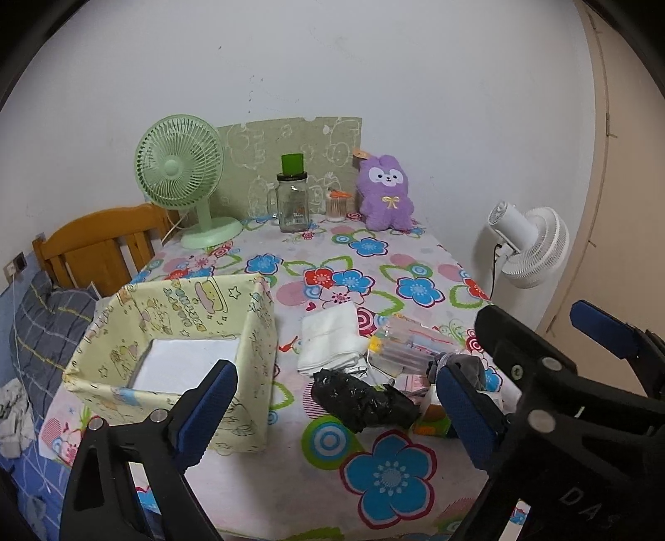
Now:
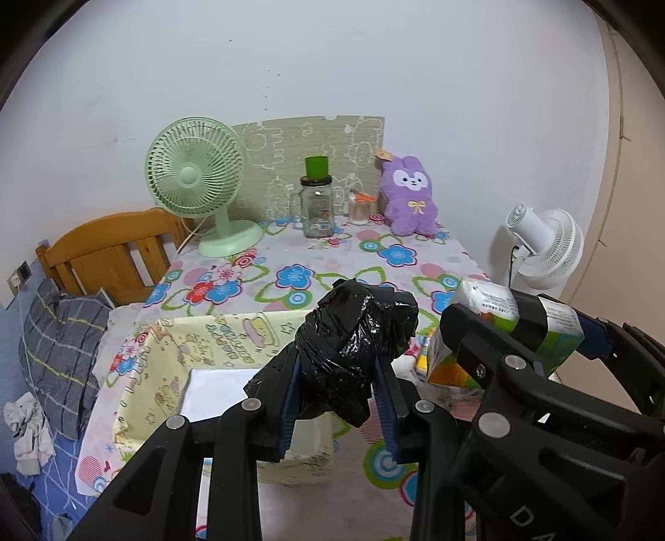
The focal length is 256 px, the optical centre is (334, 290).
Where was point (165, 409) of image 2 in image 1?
[120, 368]
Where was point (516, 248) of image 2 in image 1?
[499, 246]
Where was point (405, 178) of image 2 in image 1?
[380, 174]
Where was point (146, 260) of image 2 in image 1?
[134, 255]
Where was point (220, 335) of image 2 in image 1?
[175, 299]
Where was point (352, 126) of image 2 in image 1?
[330, 127]
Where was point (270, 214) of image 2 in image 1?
[251, 213]
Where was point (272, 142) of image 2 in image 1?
[254, 143]
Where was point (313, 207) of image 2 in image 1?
[288, 202]
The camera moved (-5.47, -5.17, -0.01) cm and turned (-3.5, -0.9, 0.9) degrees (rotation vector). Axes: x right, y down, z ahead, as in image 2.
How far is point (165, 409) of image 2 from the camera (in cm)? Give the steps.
In image 1: (120, 368)
Lens distortion: too large to triangulate
Estimated depth ~ 21.7 cm
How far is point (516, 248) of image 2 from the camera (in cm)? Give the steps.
In image 1: (499, 246)
Lens distortion: too large to triangulate
Estimated depth ~ 64.8 cm
